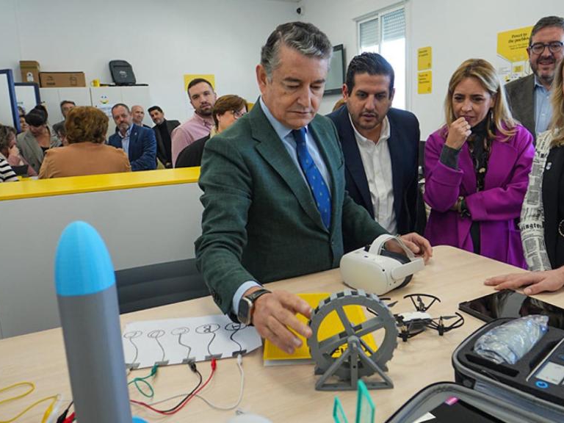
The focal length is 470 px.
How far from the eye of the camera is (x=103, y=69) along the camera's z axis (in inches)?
295

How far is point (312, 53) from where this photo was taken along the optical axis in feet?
4.08

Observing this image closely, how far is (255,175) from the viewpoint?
1.28 m

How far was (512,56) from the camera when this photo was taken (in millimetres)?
4482

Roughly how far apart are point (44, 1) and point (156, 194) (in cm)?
653

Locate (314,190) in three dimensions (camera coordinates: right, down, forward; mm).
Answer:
(98, -63, 1396)

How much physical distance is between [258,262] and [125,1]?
743cm

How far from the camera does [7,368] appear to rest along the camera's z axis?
99cm

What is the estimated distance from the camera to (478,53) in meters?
4.89

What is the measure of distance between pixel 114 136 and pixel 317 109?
16.4 ft

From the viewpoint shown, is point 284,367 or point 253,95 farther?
point 253,95

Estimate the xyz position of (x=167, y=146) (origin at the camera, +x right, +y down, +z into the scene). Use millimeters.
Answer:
(-1504, -852, 6164)

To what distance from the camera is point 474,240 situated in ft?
6.41

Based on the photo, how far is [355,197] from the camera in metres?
1.90

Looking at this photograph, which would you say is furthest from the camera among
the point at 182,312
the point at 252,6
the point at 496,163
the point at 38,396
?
the point at 252,6

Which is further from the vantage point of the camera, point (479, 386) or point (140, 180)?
point (140, 180)

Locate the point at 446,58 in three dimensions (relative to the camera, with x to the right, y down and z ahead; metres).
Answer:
(1.90, -1.77, 5.32)

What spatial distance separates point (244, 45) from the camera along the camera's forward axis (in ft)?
27.5

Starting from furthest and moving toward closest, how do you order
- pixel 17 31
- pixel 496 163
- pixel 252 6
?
pixel 252 6
pixel 17 31
pixel 496 163

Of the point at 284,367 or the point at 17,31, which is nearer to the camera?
the point at 284,367

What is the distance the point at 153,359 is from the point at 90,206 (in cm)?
119

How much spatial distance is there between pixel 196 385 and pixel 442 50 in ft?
17.6

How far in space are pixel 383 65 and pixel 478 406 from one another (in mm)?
1477
